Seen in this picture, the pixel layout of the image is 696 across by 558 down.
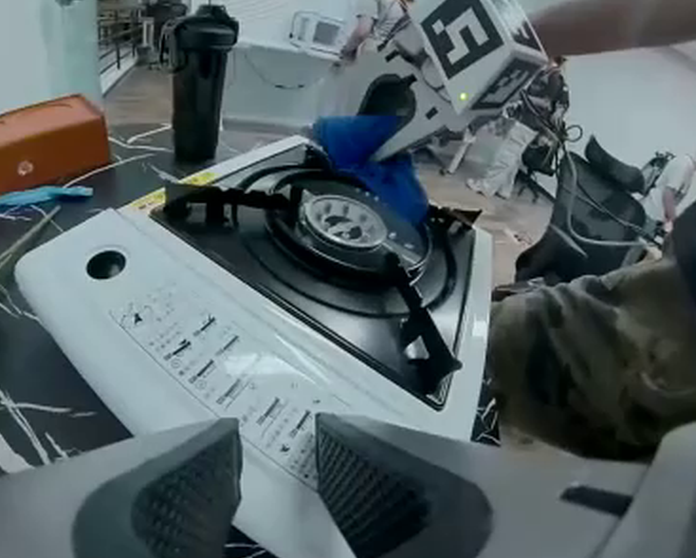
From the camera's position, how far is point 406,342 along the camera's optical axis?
6.55 inches

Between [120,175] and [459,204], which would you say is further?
[459,204]

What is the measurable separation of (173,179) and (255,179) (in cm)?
18.3

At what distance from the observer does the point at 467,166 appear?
9.758 feet

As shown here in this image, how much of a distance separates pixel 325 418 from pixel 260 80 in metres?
2.491

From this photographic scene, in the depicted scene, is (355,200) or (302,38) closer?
(355,200)

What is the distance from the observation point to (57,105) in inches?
9.64

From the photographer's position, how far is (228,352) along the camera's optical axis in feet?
0.390

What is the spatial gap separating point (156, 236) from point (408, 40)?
0.777ft

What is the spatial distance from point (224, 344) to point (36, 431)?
158 mm

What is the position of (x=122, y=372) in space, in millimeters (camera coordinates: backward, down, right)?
(-93, 42, -93)

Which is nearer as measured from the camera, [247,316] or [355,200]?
[247,316]

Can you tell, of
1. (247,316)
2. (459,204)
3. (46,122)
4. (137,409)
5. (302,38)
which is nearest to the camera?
(137,409)

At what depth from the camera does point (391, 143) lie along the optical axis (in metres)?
0.268

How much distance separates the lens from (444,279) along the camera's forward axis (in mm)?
221

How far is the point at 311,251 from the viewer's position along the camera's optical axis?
17.9cm

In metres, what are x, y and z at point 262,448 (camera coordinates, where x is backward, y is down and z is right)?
(-0.099, 0.067, -0.030)

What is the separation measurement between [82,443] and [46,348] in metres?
0.083

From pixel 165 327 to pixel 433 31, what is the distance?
0.255 metres

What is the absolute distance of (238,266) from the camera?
0.155 metres

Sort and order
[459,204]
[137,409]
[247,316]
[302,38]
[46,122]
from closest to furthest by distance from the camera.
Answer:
[137,409] → [247,316] → [46,122] → [302,38] → [459,204]

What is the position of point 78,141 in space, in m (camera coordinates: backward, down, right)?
(-0.245, -0.185, -0.341)

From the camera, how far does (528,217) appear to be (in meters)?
2.792
